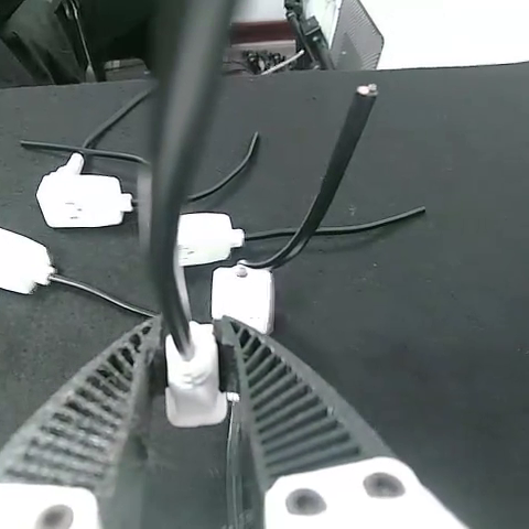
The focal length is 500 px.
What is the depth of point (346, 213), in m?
0.318
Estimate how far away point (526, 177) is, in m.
0.336
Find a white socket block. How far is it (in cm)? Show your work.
Location: (243, 295)
Edges: (212, 298), (273, 298)
Size in the image = 273 - 212 = 61 px
Actual size ~ 3.1 cm
Depth = focal length * actual size / size in the image = 500 * 3.1 / 61 = 25.4 cm
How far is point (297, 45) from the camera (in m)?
1.049
